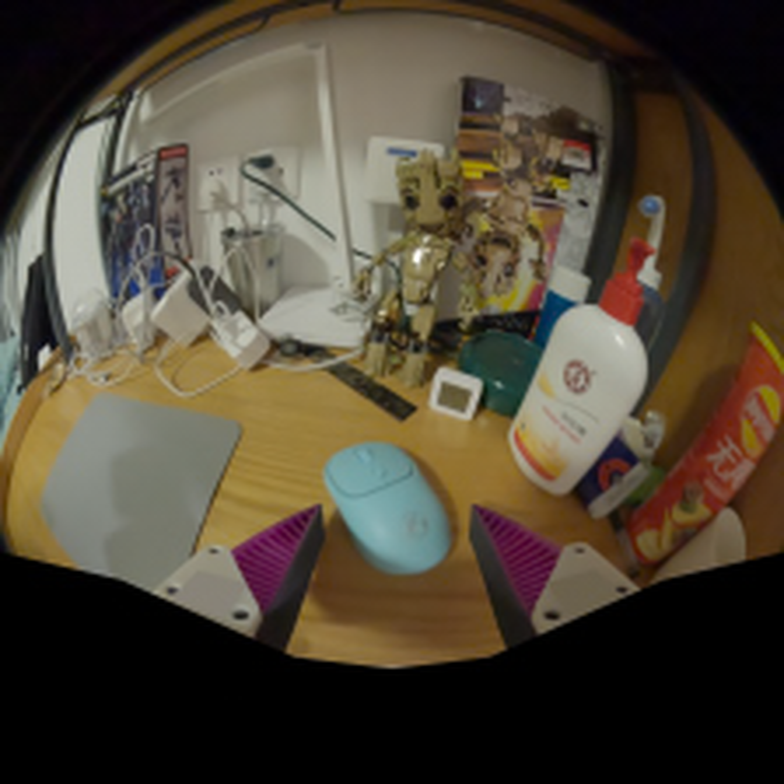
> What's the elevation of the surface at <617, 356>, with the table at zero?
approximately 13.4 centimeters
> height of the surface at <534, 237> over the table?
approximately 15.7 centimeters
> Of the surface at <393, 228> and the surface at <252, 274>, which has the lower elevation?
the surface at <252, 274>
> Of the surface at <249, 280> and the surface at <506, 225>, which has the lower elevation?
the surface at <249, 280>
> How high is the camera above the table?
approximately 20.0 centimeters
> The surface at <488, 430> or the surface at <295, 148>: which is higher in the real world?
the surface at <295, 148>
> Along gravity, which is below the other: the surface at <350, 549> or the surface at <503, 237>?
the surface at <350, 549>
